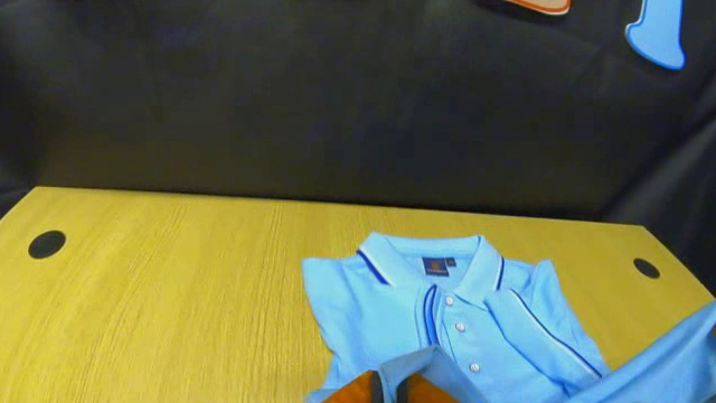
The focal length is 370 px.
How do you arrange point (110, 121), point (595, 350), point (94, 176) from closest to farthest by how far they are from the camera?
point (595, 350), point (110, 121), point (94, 176)

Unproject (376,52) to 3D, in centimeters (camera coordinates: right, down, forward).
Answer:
(1.5, -17.4, 33.7)

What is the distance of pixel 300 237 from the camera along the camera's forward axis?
374 mm

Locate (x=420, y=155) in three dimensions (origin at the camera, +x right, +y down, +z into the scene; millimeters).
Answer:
(72, -63, 415)

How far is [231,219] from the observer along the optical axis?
1.266 ft

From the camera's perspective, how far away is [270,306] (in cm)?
28.3

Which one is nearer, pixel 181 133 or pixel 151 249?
pixel 151 249

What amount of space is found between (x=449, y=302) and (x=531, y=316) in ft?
0.255

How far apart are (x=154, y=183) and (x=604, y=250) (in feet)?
2.048

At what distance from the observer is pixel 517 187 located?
45.4 centimetres

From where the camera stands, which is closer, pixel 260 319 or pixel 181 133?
pixel 260 319

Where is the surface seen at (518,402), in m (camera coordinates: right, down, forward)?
(0.118, 0.171, 0.210)

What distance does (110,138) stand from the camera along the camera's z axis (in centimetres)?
35.6

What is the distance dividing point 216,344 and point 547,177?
0.460 meters

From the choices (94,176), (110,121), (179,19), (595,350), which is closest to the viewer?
(595,350)

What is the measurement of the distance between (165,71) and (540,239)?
0.513 m

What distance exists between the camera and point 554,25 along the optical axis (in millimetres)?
322

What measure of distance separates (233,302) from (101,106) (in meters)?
0.304

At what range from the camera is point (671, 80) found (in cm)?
35.1

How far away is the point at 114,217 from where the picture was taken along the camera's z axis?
1.171 ft

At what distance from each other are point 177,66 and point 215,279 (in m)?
0.250

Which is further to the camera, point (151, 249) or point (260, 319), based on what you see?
point (151, 249)

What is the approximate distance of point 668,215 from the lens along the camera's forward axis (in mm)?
505
